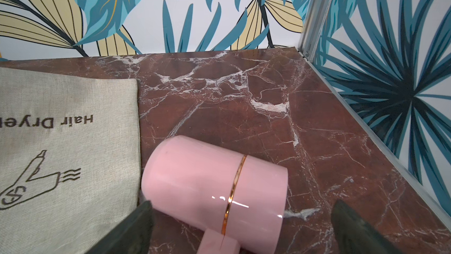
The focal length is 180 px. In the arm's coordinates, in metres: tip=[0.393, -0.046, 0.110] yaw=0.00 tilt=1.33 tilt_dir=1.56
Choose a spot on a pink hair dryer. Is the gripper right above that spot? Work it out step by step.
Pink hair dryer: pixel (220, 189)
Going straight down, the gripper lands at: (239, 239)
Gap right in the image ≈ -0.015 m
Gap up in the image ≈ 0.025 m
Image right, in the arm's axes = (cos(yaw), sin(yaw)) = (cos(0.00), sin(0.00)) = (1.000, 0.000)
Image up, in the arm's axes = (-sin(yaw), cos(yaw)) = (0.000, 1.000)
Move = gap right × image right + gap up × image up = -0.015 × (1.000, 0.000) + 0.025 × (0.000, 1.000) = (-0.015, 0.025) m
New position = tip + move = (0.393, -0.046) + (-0.015, 0.025) = (0.378, -0.021) m
Length of the move = √((-0.015)² + 0.025²) = 0.029 m
Lined up (within 0.02 m)? 0.029 ≥ 0.02, so no
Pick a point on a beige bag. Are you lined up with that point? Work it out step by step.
Beige bag: pixel (67, 152)
Going straight down, the gripper lands at: (239, 239)
Gap right in the image ≈ -0.212 m
Gap up in the image ≈ 0.093 m
Image right, in the arm's axes = (cos(yaw), sin(yaw)) = (cos(0.00), sin(0.00)) = (1.000, 0.000)
Image up, in the arm's axes = (-sin(yaw), cos(yaw)) = (0.000, 1.000)
Move = gap right × image right + gap up × image up = -0.212 × (1.000, 0.000) + 0.093 × (0.000, 1.000) = (-0.212, 0.093) m
New position = tip + move = (0.393, -0.046) + (-0.212, 0.093) = (0.181, 0.047) m
Length of the move = √((-0.212)² + 0.093²) = 0.232 m
Lined up (within 0.02 m)? 0.232 ≥ 0.02, so no
